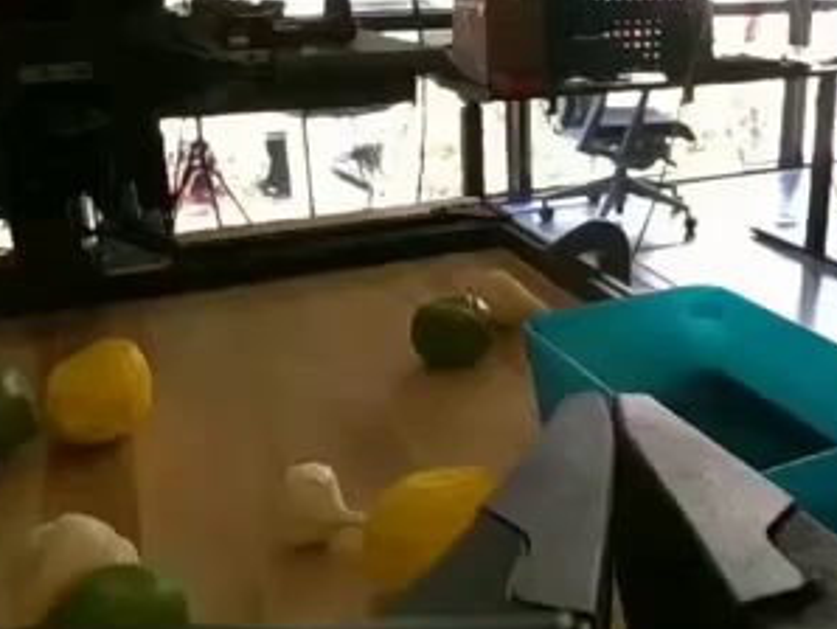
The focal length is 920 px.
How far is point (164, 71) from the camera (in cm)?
54.0
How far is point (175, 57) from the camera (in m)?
0.535
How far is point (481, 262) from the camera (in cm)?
79.1
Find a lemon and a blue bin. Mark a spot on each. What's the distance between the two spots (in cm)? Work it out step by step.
Lemon: at (99, 386), depth ≈ 48.0 cm
Blue bin: at (709, 343), depth ≈ 52.3 cm
Difference across the image ≈ 33.0 cm
Depth difference = 52.3 − 48.0 = 4.3 cm
Distance = √(difference across the image² + depth difference²) = √(33.0² + 4.3²) = 33.3 cm
